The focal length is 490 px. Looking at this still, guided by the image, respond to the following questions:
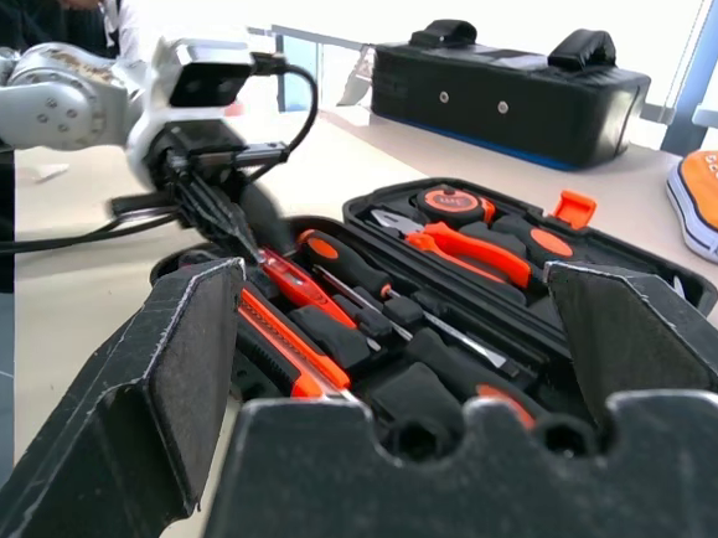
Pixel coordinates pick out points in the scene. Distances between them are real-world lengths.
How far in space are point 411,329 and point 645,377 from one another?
208 millimetres

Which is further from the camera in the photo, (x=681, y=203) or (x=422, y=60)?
(x=422, y=60)

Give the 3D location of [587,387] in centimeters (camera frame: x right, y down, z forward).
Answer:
(4.1, 2.1, 8.8)

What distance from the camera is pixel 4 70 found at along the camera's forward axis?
0.300 m

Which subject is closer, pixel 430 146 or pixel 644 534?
pixel 644 534

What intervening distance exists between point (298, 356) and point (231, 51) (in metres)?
0.167

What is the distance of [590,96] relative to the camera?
0.545 metres

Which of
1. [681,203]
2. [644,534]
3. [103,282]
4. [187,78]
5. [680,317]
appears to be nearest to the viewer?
[644,534]

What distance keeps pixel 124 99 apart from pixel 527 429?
0.337 metres

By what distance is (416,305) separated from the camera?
0.940 feet

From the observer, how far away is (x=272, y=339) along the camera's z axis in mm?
259

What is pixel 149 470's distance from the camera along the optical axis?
6.5 centimetres

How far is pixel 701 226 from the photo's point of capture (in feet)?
1.364

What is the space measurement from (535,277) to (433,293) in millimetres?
73

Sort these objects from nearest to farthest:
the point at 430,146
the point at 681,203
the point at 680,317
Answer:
the point at 680,317 → the point at 681,203 → the point at 430,146

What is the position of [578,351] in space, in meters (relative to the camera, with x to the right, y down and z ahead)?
(0.041, 0.015, 0.091)

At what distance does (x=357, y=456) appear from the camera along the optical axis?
0.151 feet

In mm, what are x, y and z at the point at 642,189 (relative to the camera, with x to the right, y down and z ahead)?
(327, -93, 556)

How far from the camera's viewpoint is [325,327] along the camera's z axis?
267 millimetres

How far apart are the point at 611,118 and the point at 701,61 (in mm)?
366

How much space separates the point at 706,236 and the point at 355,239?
0.988ft

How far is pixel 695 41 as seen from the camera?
0.781m
